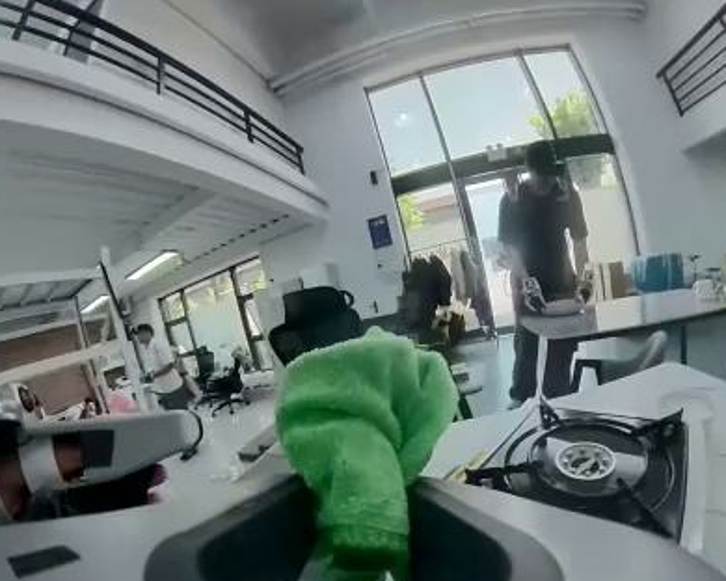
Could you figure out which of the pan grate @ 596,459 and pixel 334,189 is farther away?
Checking the pan grate @ 596,459 against pixel 334,189, the farther from the camera turns out to be pixel 334,189.
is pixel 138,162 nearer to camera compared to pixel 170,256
yes
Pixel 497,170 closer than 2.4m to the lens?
no
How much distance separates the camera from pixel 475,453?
In this image, the depth of pixel 475,453 is roughly 0.40m.
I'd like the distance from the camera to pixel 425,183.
The photo places pixel 425,183 at a depth of 3.92m.
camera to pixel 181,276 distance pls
Along the camera's viewing axis, pixel 181,276 is 4.99m out.
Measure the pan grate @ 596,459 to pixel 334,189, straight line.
The pan grate @ 596,459 and pixel 334,189 sit about 4.31m from each other.
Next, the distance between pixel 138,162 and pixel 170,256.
Straight-line distance, pixel 138,162 to pixel 170,256: 1.89m.
